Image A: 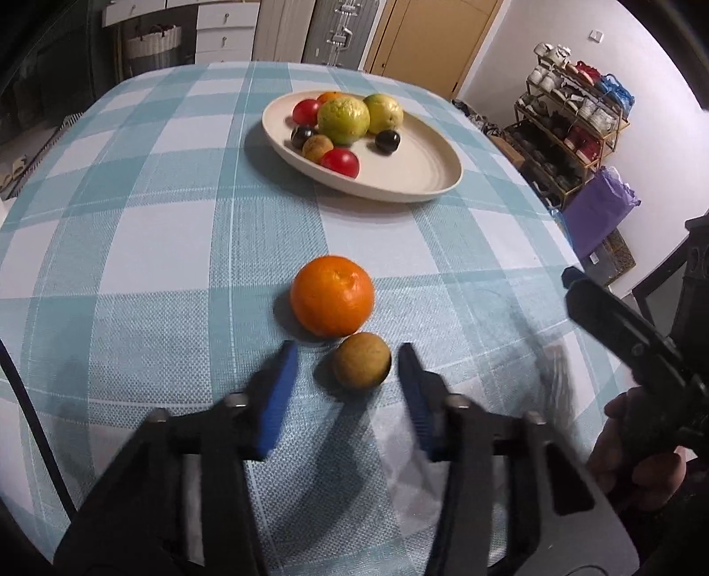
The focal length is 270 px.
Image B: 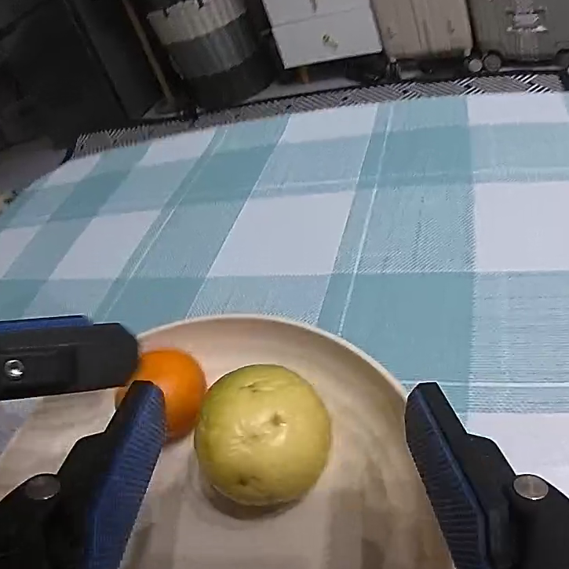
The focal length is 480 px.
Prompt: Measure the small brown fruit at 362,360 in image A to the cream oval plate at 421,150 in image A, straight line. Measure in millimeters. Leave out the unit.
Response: 254

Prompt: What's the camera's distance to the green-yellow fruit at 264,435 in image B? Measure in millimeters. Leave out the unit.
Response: 139

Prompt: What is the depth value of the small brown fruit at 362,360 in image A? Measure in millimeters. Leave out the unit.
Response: 114

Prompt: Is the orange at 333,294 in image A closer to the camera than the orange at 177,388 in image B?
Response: yes

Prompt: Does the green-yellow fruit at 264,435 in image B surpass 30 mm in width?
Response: yes

